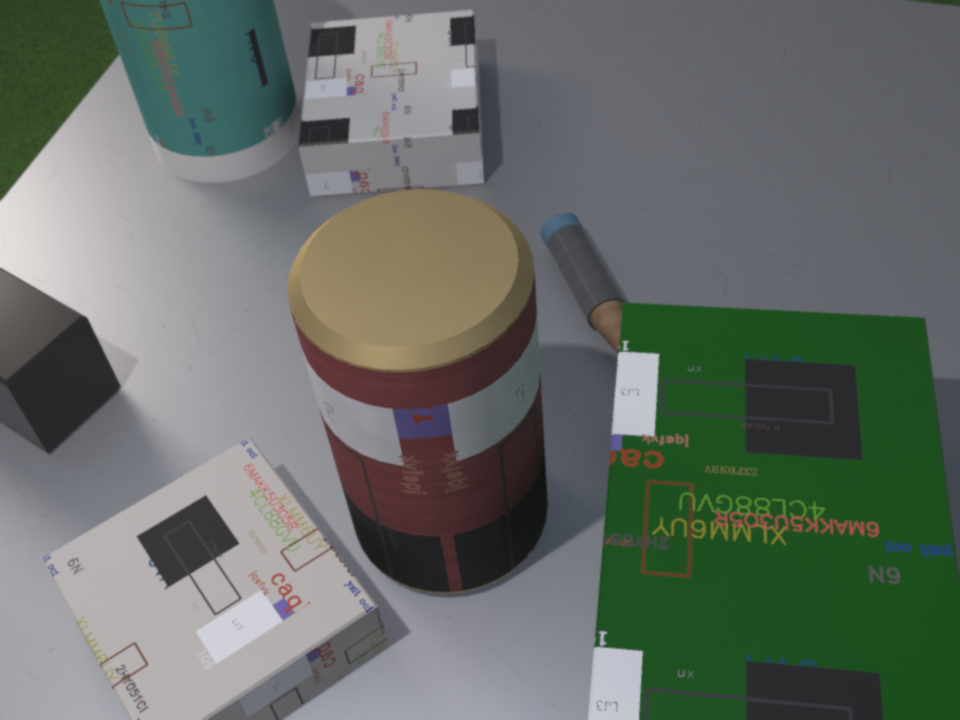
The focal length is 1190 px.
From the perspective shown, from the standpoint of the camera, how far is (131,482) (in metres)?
0.43

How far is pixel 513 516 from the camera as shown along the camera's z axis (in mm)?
365

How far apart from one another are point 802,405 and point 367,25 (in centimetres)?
29.1

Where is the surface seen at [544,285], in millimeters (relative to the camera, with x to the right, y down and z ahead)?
(26, -30, 474)

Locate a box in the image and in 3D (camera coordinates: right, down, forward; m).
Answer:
(217,597), at (-0.080, 0.072, 0.363)

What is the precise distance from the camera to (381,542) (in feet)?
1.22

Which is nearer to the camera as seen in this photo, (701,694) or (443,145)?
(701,694)

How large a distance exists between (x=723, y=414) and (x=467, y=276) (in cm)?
9.8

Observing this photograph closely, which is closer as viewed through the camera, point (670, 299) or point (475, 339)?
point (475, 339)

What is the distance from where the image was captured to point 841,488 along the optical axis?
0.34 m

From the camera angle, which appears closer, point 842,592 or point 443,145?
point 842,592

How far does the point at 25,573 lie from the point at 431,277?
195 mm

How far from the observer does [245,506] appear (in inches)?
15.10

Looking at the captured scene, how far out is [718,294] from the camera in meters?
0.46

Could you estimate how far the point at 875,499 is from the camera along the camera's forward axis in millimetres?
336

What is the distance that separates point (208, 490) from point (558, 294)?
160 millimetres

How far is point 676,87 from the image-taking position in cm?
54.7

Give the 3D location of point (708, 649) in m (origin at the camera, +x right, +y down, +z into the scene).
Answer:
(0.059, 0.075, 0.311)
